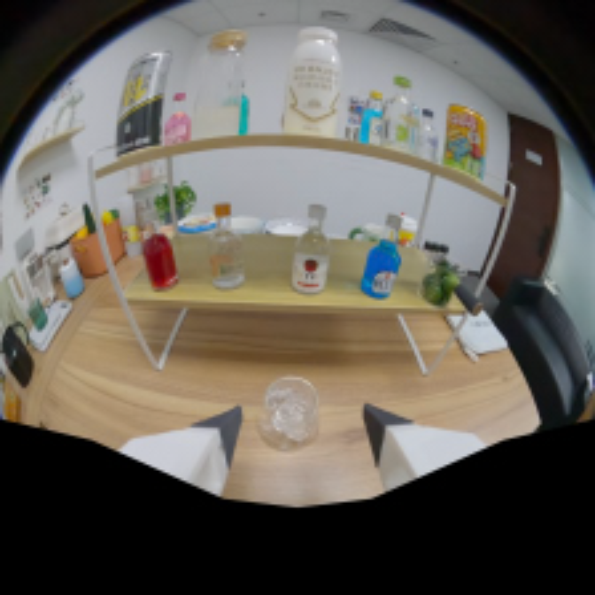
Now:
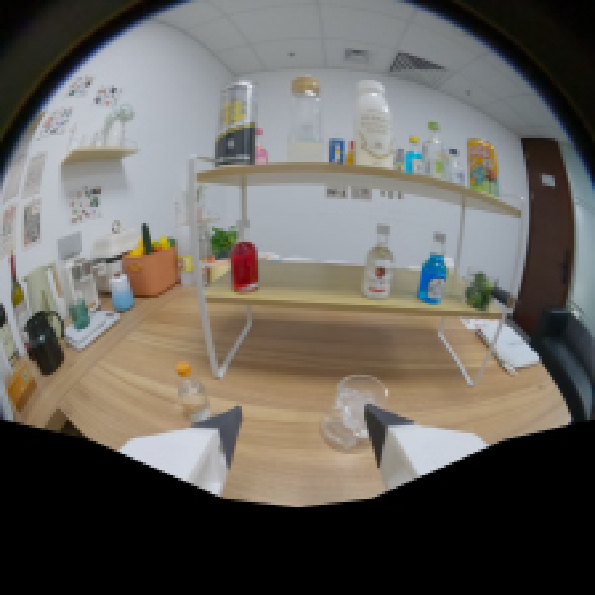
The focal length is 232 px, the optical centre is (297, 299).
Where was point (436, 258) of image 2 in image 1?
[387, 245]
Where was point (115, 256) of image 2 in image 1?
[63, 241]
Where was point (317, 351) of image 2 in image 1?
[257, 331]
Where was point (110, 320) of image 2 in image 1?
[64, 311]
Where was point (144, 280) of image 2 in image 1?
[91, 260]
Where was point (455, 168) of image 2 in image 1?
[427, 132]
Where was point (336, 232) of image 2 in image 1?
[294, 180]
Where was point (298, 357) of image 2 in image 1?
[237, 339]
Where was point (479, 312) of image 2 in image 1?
[437, 309]
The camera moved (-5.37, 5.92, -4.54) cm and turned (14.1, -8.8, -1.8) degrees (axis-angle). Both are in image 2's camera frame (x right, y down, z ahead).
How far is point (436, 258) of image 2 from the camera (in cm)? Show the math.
In image 1: (387, 245)
Lens distortion: too large to triangulate
Estimated depth ≈ 27.3 cm
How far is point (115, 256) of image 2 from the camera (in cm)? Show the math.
In image 1: (63, 241)
Lens distortion: too large to triangulate
Estimated depth ≈ 62.7 cm
